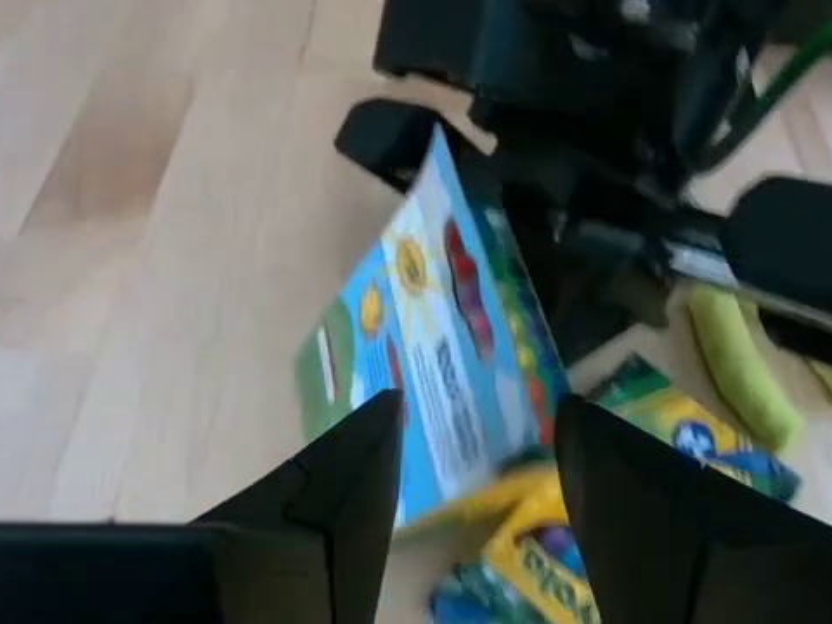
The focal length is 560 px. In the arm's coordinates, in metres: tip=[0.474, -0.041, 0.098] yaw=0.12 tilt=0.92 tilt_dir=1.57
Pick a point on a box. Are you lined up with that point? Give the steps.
Box: pixel (432, 328)
Spot straight below the gripper: (466, 433)
Offset right in the picture ≈ -0.006 m
Offset up in the picture ≈ 0.026 m
Picture right, in the arm's axes = (cos(yaw), sin(yaw)) = (cos(0.12), sin(0.12)) = (0.993, 0.120)
Picture up, in the arm's axes = (-sin(yaw), cos(yaw)) = (-0.120, 0.993)
Move = offset right · picture right + offset up · picture up = -0.006 · (0.993, 0.120) + 0.026 · (-0.120, 0.993) = (-0.009, 0.025) m
Target = tip + move = (0.474, -0.041) + (-0.009, 0.025) = (0.465, -0.016) m
Distance to move = √((-0.009)² + 0.025²) = 0.027 m
Lined up (within 0.02 m)? 0.027 ≥ 0.02, so no
